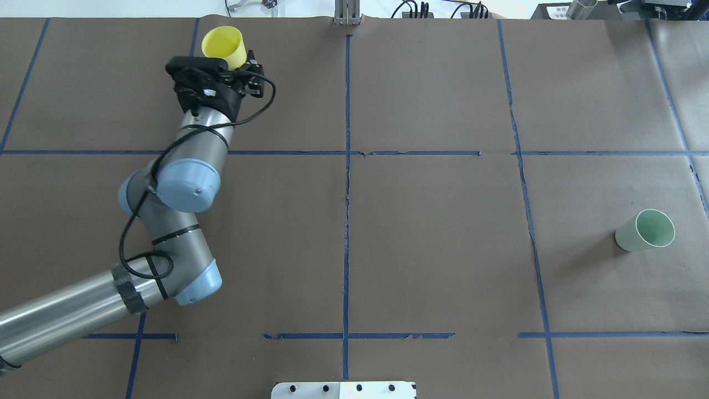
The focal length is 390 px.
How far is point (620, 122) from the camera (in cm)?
93.2
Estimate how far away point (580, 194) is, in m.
0.863
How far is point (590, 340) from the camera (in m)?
0.760
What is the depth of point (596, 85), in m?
0.974
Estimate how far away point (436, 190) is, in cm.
86.5
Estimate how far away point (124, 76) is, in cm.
97.2
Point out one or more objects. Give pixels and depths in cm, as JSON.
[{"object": "green plastic cup", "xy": [650, 228], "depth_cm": 80.4}, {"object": "aluminium frame post", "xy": [347, 12], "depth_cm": 99.2}, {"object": "left black braided cable", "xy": [148, 190], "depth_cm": 57.7}]
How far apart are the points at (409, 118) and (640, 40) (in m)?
0.668
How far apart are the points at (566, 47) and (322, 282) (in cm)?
86.6
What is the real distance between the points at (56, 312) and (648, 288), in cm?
103.5
